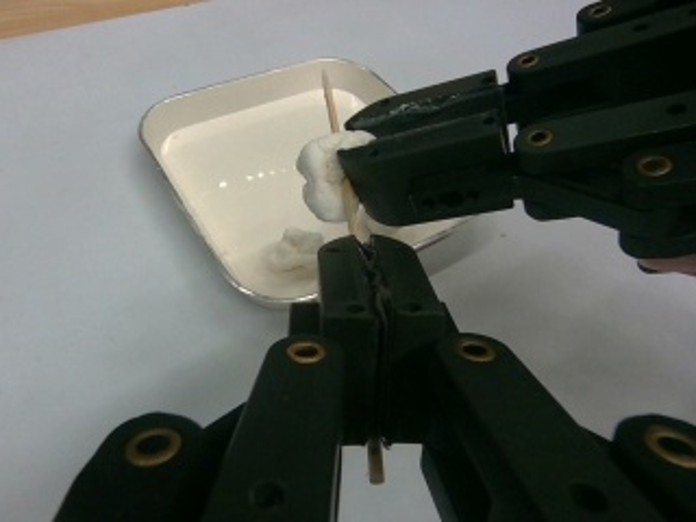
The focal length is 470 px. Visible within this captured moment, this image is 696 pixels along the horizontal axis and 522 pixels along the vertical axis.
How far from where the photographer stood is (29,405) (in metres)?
0.17

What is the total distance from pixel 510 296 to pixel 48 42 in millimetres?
334

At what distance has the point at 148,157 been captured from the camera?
0.26 m

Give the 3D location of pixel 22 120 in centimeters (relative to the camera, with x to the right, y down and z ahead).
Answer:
(-18.7, -8.1, 25.8)

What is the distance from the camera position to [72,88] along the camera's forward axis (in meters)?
0.28

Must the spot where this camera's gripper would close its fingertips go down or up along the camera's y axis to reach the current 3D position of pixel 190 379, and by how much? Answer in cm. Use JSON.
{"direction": "down", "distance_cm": 4.0}

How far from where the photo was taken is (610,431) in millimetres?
204

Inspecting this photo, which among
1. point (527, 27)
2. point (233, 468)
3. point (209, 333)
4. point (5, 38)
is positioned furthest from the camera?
point (527, 27)

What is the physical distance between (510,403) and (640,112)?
0.07 meters

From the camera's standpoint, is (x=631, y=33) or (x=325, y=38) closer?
(x=631, y=33)

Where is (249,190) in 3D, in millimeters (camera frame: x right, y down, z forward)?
(-53, -38, 251)

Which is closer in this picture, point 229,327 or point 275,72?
point 229,327

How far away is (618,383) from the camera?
0.22 m

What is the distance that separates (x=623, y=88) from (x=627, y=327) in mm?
159

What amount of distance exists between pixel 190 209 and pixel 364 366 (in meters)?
0.16

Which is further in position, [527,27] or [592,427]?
[527,27]

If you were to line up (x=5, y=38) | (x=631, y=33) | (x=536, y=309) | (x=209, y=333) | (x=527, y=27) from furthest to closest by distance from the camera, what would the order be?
1. (x=527, y=27)
2. (x=5, y=38)
3. (x=536, y=309)
4. (x=209, y=333)
5. (x=631, y=33)

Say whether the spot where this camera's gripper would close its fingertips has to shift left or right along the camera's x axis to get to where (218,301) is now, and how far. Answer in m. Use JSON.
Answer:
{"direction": "left", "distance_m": 0.061}

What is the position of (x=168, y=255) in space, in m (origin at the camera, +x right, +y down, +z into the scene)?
(-0.086, -0.003, 0.220)

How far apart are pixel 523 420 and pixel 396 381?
0.03m

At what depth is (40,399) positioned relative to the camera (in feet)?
0.57

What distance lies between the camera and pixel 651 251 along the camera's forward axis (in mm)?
96

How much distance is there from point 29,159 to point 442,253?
0.738ft

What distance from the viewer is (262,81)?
0.29m

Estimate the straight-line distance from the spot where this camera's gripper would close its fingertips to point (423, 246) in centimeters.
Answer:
13.2

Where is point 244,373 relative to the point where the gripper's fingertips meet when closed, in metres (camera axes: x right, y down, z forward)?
(-0.045, 0.039, 0.078)

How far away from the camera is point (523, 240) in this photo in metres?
0.26
